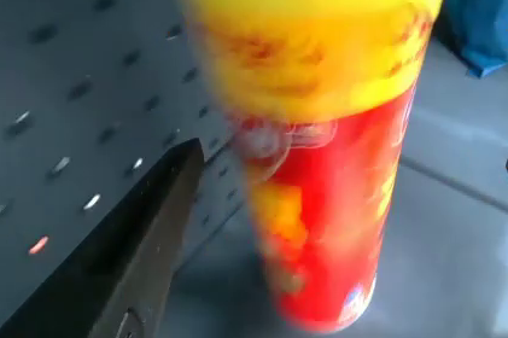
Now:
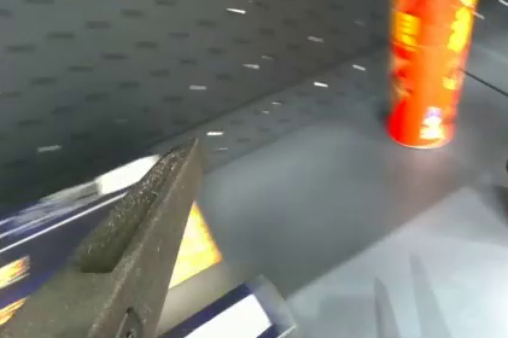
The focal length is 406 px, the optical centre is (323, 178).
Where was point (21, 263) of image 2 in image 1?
out of view
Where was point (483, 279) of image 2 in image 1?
out of view
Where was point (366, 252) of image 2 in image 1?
out of view
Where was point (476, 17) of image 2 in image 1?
hidden
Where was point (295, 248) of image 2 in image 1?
out of view
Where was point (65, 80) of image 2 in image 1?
out of view
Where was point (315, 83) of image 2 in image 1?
hidden
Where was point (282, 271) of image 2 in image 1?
out of view
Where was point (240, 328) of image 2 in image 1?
out of view
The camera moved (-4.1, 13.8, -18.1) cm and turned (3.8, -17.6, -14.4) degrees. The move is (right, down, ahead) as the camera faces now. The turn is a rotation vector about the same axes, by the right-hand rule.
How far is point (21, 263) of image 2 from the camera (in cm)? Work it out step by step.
Match in image 1: out of view, so can't triangulate
Depth ≈ 22.7 cm
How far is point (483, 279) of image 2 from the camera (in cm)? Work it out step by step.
Match in image 1: out of view, so can't triangulate
Depth ≈ 29.8 cm
